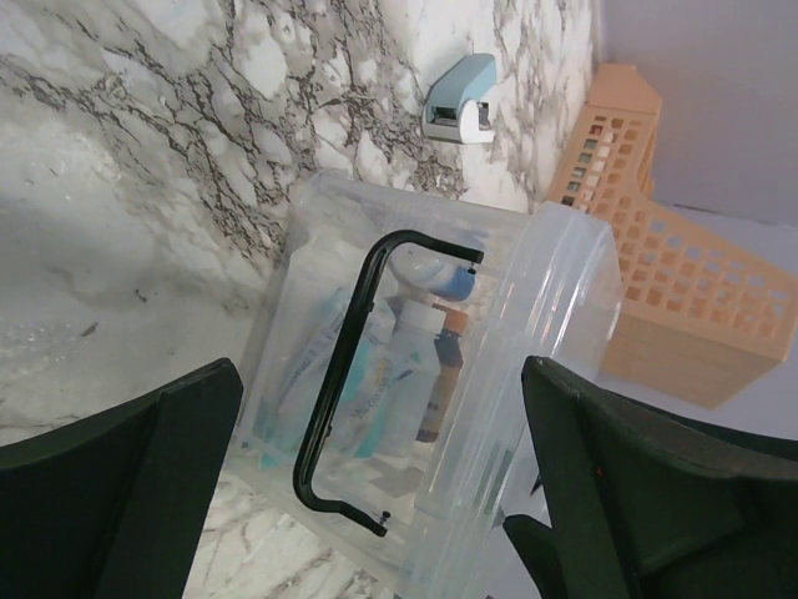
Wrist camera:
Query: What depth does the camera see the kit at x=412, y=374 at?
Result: Approximately 263 mm.
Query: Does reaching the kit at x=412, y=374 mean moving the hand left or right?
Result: Right.
